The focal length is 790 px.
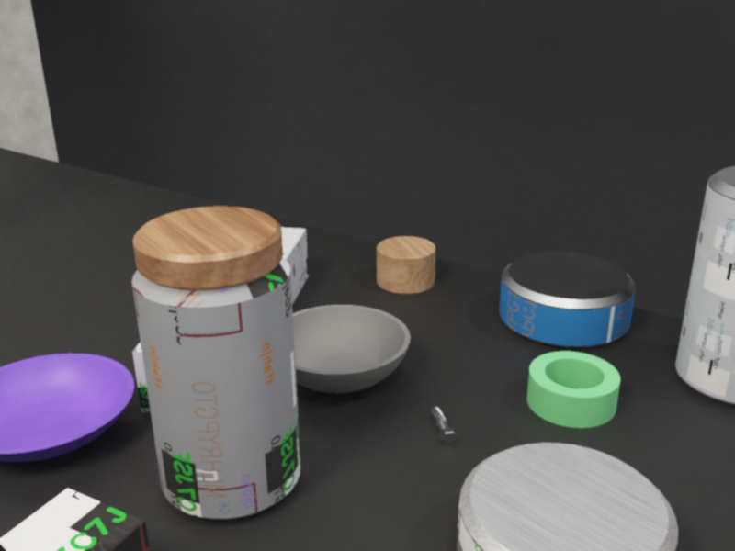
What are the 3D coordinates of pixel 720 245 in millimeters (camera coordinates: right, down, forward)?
(184, -16, 411)

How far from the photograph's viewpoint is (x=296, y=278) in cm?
56.3

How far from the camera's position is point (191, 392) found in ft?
1.063

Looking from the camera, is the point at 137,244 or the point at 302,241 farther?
the point at 302,241

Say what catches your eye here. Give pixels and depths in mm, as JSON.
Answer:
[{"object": "cylinder", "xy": [405, 264], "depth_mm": 562}, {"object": "bowl", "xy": [59, 403], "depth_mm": 438}]

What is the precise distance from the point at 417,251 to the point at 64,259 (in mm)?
287

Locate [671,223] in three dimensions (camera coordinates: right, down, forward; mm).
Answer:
(313, -54, 815)

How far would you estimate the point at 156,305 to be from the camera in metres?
0.312

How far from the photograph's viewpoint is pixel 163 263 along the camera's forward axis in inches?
12.01

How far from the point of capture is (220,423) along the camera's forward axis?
12.98 inches

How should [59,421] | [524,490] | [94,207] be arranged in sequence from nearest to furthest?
[524,490], [59,421], [94,207]

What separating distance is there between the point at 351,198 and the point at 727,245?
2.232ft

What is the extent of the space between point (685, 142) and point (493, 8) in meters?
0.245

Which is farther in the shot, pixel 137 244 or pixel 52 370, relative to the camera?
pixel 52 370

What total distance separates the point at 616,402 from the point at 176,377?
0.782 feet

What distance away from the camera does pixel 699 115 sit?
0.763 m

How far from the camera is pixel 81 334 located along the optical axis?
520mm

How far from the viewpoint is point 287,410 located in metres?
0.350
